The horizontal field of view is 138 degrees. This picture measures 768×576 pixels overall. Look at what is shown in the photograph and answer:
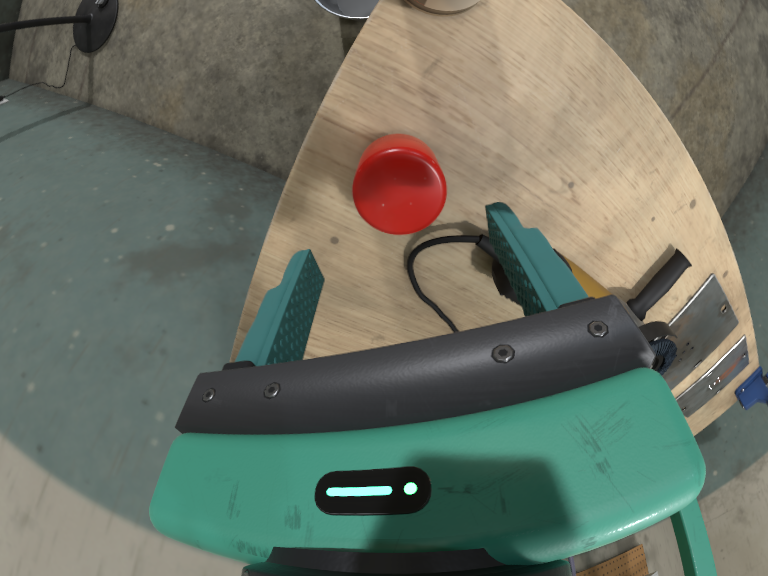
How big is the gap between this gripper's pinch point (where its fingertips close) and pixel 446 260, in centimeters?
15.2

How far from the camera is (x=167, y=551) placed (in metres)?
0.249

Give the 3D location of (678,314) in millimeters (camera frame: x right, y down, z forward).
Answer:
(432, 39, 327)

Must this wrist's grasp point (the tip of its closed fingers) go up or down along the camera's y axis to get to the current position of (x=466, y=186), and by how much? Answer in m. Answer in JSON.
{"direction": "up", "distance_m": 0.063}

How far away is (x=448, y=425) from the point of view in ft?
0.162

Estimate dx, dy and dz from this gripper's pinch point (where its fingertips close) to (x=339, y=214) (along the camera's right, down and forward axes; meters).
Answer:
(-0.046, -0.042, 0.117)

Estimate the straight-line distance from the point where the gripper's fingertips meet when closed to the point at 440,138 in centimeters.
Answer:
12.6

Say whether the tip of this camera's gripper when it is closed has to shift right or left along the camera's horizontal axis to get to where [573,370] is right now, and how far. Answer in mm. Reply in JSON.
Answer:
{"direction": "right", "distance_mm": 26}

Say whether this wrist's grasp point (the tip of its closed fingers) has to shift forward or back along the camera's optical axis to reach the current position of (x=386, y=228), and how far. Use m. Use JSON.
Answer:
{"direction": "forward", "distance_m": 0.068}

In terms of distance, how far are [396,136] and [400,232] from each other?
72mm

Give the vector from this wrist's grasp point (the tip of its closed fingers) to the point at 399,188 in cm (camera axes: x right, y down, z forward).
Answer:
(0.3, -4.4, 5.0)

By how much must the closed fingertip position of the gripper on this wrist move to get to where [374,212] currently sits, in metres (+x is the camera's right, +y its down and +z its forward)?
(-0.014, -0.030, 0.061)

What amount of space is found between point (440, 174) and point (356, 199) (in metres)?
0.058

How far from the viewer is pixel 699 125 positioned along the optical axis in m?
0.826

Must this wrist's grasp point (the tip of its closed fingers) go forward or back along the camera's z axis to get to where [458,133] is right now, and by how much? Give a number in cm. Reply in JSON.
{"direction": "forward", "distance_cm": 7.2}

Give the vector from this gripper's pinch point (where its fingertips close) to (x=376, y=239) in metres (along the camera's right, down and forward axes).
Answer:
(-0.014, -0.022, 0.132)

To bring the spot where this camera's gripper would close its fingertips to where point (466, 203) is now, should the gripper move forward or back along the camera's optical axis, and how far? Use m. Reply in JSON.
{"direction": "forward", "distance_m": 0.108}

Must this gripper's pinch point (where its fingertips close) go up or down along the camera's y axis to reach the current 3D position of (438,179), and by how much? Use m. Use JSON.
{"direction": "up", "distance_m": 0.049}

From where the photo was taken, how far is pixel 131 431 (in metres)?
0.340

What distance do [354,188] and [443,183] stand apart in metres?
0.058
